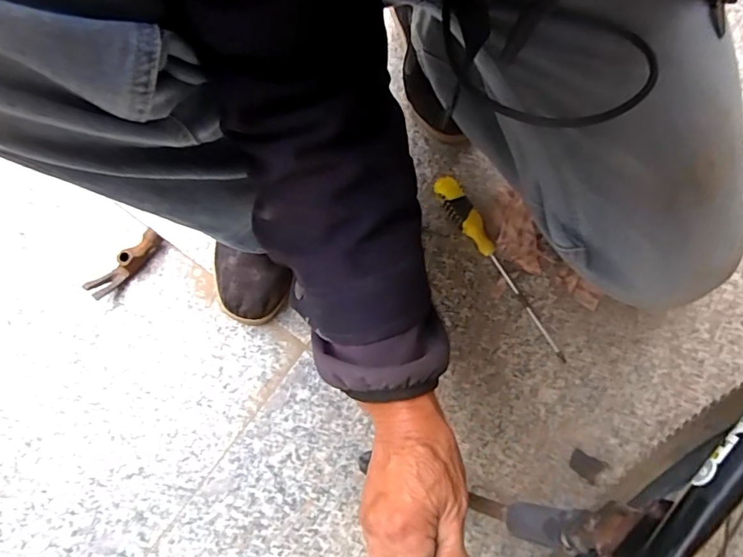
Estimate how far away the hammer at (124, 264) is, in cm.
58.7
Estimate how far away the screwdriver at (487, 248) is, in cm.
58.3
